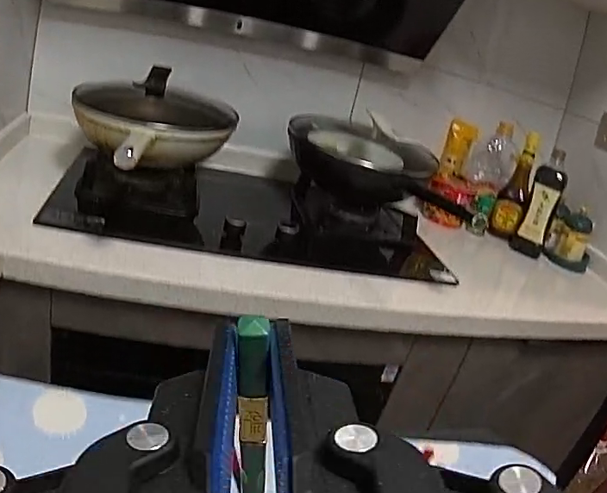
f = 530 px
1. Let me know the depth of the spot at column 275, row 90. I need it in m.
I'd say 1.225 meters.
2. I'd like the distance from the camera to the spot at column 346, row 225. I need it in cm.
Close to 105.4 centimeters.
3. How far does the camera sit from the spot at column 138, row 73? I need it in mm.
Estimated at 1144 millimeters.
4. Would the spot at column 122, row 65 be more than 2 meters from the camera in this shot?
nope
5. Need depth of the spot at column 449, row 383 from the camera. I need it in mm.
I'd estimate 955 millimeters.
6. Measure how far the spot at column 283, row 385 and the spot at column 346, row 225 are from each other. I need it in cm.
Close to 95.9 centimeters.
